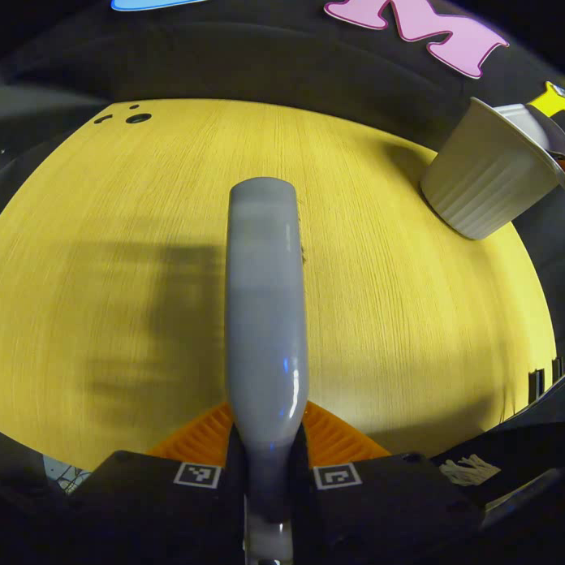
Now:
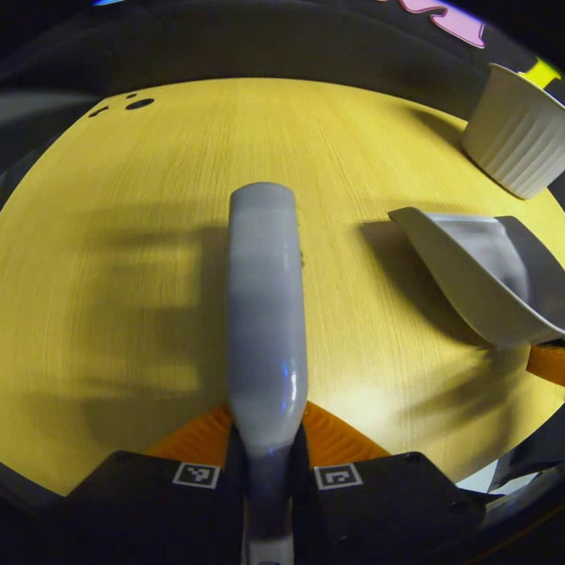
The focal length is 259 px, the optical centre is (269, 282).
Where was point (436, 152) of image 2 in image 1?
[392, 187]
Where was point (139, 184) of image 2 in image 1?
[124, 198]
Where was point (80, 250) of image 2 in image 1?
[73, 245]
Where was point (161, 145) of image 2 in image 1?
[148, 164]
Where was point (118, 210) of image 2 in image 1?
[105, 217]
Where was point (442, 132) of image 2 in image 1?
[404, 167]
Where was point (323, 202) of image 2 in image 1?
hidden
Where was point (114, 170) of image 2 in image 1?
[108, 181]
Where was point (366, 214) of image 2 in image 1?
hidden
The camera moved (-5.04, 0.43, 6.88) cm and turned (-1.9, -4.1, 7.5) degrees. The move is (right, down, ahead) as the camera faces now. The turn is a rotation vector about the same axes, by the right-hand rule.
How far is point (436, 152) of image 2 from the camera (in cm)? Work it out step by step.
Match in image 1: (392, 187)
Lens distortion: too large to triangulate
Estimated depth ≈ 30.3 cm
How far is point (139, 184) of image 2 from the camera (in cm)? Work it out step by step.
Match in image 1: (124, 198)
Lens distortion: too large to triangulate
Estimated depth ≈ 22.7 cm
